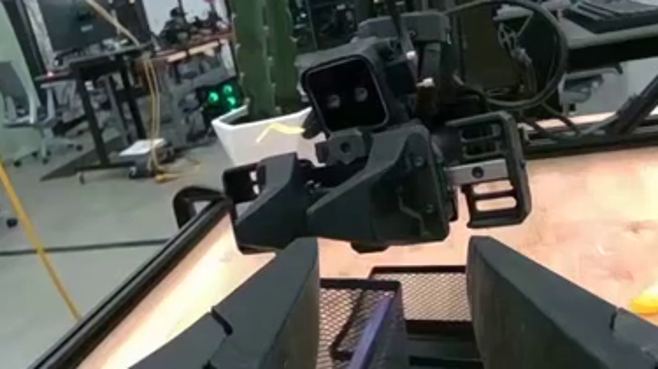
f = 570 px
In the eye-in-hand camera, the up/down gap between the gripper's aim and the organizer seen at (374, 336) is 4.8 inches down.
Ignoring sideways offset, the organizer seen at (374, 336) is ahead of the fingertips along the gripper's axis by 5.4 inches.
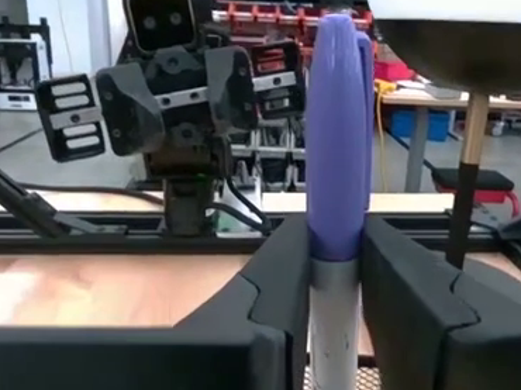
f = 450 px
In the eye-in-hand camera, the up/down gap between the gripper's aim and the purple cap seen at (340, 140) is 1.0 inches up.
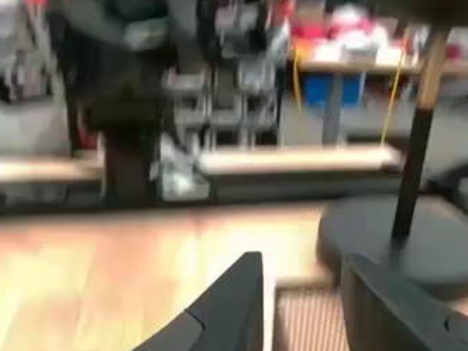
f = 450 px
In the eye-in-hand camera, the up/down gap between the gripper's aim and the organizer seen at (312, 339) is 3.5 inches down.
